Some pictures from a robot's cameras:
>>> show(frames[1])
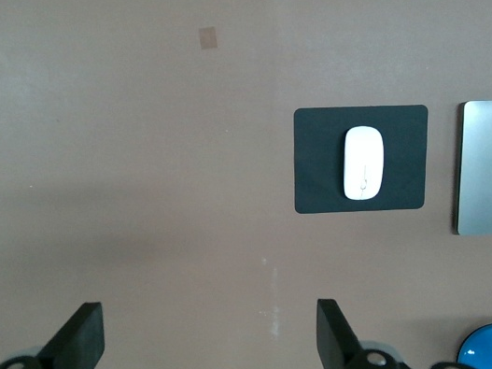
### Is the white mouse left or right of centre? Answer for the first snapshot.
Right

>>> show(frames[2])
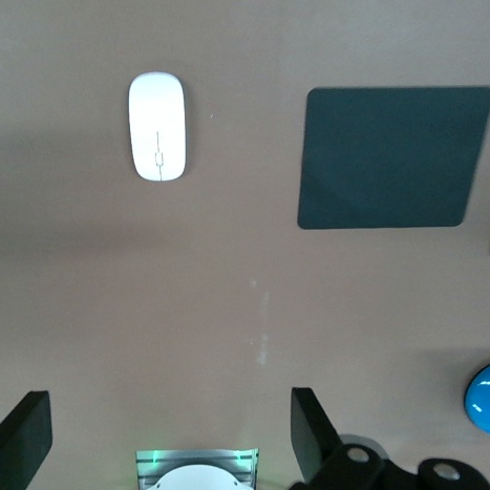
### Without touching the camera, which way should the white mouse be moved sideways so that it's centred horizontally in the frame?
Right

